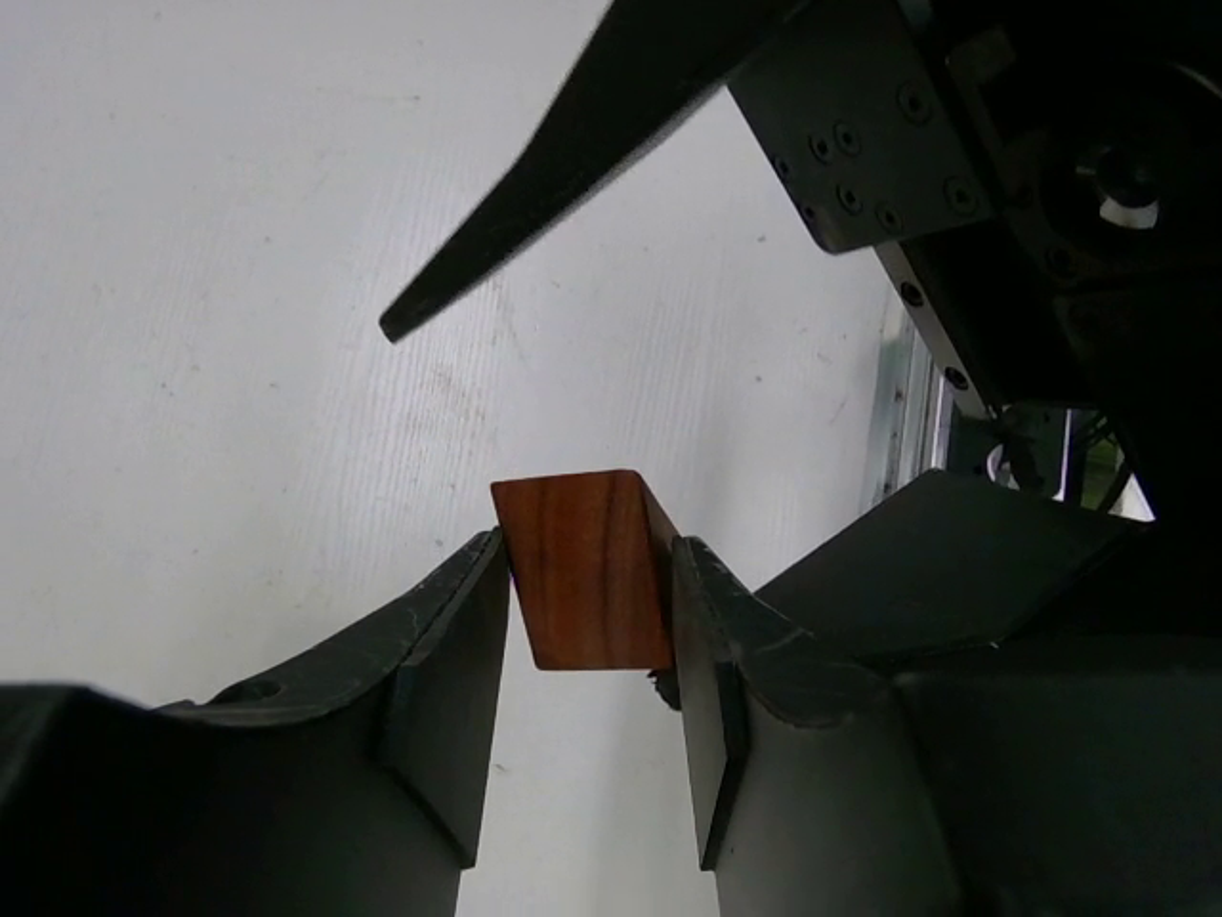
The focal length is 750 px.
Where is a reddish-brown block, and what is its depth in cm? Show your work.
Location: (587, 535)
Edges: (580, 473), (598, 668)
Size in pixels = sqrt((598 - 580)^2 + (668 - 473)^2) = 196 px
Physical size: about 4.0 cm
Distance from the camera = focal length * physical size / size in pixels = 750 * 4.0 / 196 = 15.3 cm
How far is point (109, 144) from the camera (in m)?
0.432
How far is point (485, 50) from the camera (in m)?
0.466
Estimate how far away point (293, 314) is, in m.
0.430
